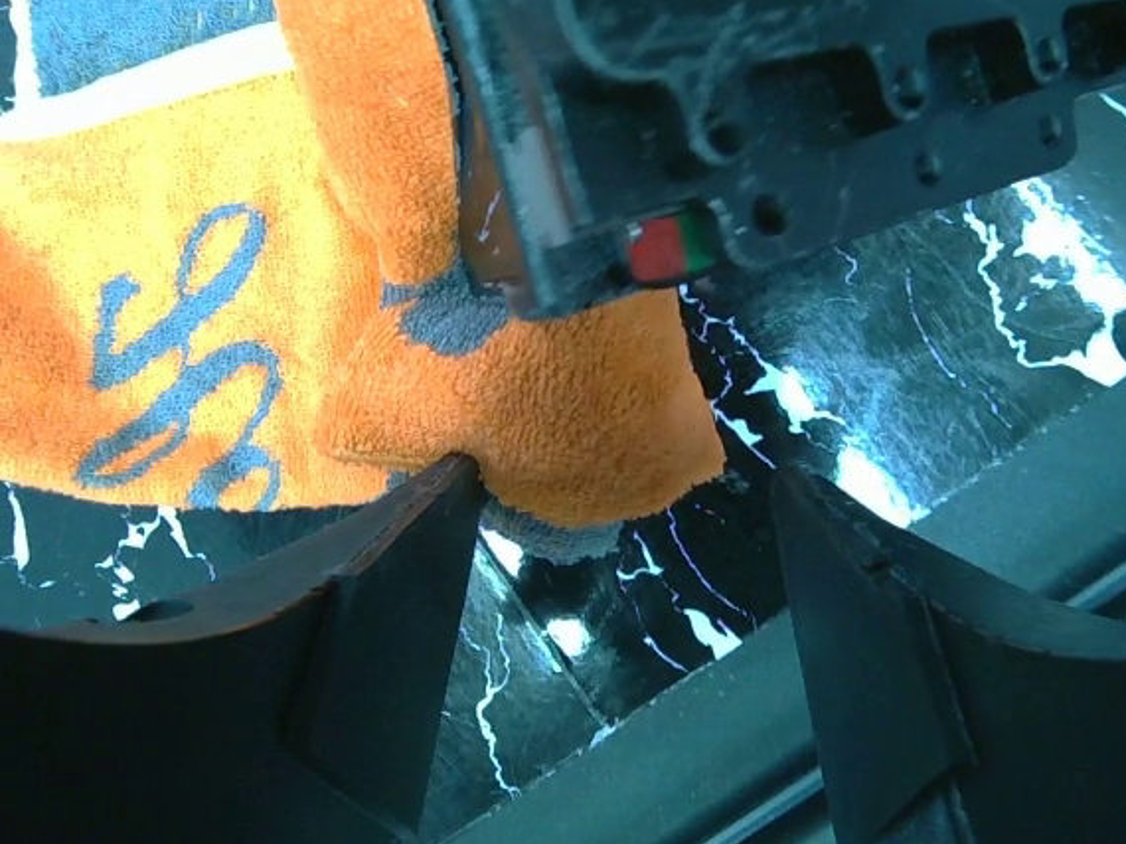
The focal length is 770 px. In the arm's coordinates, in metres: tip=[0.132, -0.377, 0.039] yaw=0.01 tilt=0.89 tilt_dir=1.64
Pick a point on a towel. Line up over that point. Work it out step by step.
Towel: pixel (243, 327)
Where the gripper would land: (625, 484)
Error right in the image ≈ -0.093 m
Error up in the image ≈ 0.033 m
Image right, in the arm's axes = (cos(yaw), sin(yaw)) = (cos(0.01), sin(0.01)) = (1.000, 0.010)
Image up, in the arm's axes = (-sin(yaw), cos(yaw)) = (-0.010, 1.000)
Move = error right × image right + error up × image up = -0.093 × (1.000, 0.010) + 0.033 × (-0.010, 1.000) = (-0.093, 0.032) m
Goal = tip + move = (0.132, -0.377) + (-0.093, 0.032) = (0.039, -0.345) m
Distance to move = √((-0.093)² + 0.032²) = 0.098 m
Lined up before moving (within 0.02 m)? 0.098 ≥ 0.02, so no
